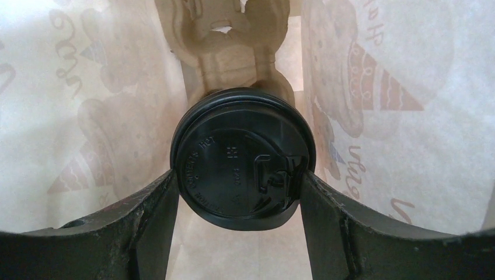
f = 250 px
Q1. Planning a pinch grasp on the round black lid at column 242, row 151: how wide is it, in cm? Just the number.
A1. 7.5

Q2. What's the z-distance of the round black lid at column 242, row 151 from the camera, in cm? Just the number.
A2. 13.6

